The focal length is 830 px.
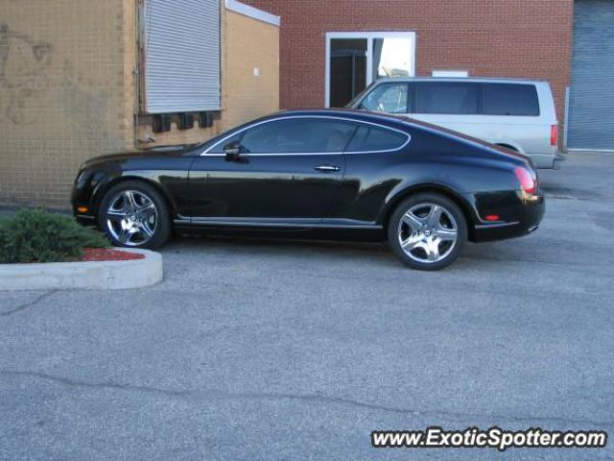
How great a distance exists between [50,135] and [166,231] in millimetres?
3981

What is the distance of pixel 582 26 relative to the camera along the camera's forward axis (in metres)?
25.4

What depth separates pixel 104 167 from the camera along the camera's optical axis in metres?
8.88

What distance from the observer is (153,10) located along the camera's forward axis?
1238 centimetres

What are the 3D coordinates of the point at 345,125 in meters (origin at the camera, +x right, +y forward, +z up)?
(0.40, 8.56, 1.08)

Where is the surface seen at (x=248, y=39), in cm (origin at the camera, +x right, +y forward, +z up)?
(-127, 1823, 416)

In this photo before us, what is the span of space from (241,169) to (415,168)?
178cm

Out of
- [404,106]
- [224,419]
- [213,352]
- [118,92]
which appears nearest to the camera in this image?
[224,419]

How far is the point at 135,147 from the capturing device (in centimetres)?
1196

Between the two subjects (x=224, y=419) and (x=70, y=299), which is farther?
(x=70, y=299)

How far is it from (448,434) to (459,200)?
4019 mm

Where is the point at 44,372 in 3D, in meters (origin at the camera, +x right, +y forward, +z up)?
(-1.68, 5.36, -0.91)

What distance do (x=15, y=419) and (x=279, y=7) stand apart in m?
21.2

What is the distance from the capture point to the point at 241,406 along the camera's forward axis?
15.9 ft

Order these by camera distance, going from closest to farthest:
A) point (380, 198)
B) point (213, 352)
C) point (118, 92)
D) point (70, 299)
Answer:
point (213, 352), point (70, 299), point (380, 198), point (118, 92)

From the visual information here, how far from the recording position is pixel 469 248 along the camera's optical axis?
960 cm

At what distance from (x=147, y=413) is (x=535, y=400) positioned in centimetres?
228

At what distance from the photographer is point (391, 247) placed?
827 cm

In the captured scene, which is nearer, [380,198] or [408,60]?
[380,198]

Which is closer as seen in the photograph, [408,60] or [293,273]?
[293,273]

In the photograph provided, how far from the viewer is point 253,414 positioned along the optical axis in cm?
473

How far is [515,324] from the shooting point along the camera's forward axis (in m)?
6.52

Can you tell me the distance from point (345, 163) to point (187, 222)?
1.78 meters
